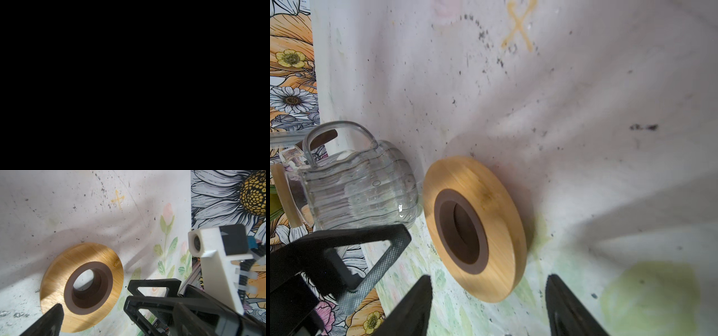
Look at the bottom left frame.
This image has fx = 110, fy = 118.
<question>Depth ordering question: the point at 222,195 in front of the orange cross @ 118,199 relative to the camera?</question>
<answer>Nope.</answer>
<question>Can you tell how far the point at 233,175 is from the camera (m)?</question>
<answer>Roughly 0.315 m from the viewpoint.</answer>
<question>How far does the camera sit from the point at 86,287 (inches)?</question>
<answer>Approximately 6.1 in.</answer>
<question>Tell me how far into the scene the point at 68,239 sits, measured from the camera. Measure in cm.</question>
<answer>The point at 68,239 sits about 12.8 cm away.</answer>
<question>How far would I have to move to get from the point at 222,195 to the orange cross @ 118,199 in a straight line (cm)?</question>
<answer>approx 33.6 cm</answer>
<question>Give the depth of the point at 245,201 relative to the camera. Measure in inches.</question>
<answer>The depth is 12.8 in.</answer>
